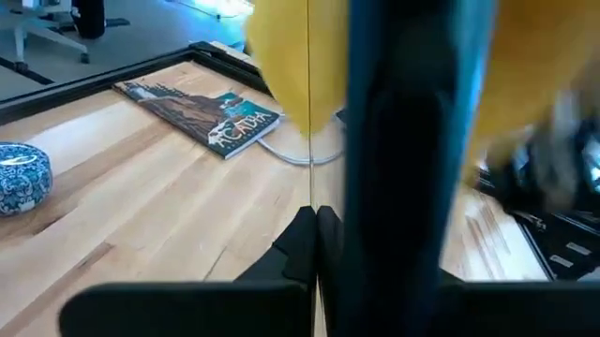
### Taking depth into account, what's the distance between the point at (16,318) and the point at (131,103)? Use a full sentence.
In the real scene, the point at (16,318) and the point at (131,103) are separated by 31.7 centimetres, point to point.

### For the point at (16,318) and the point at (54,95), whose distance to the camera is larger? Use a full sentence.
For the point at (16,318) versus the point at (54,95), the deeper object is the point at (54,95).

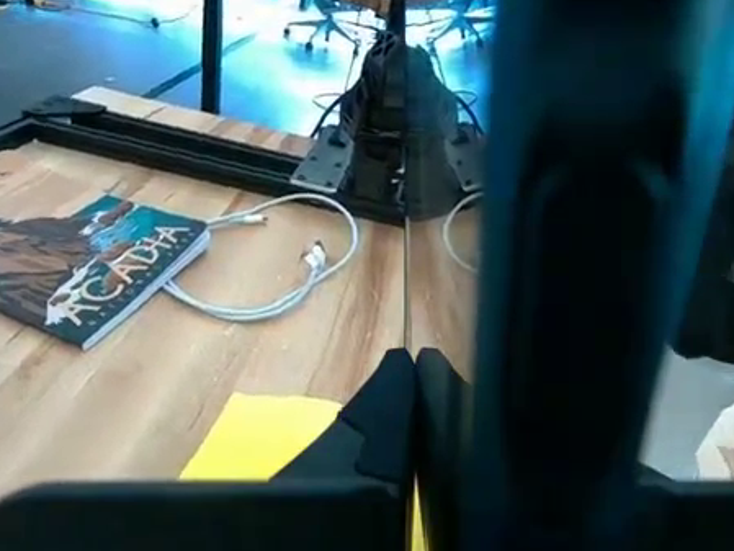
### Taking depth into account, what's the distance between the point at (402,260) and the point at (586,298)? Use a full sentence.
In the real scene, the point at (402,260) and the point at (586,298) are separated by 47.1 centimetres, point to point.

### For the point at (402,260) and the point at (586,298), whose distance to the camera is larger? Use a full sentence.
For the point at (402,260) versus the point at (586,298), the deeper object is the point at (402,260).

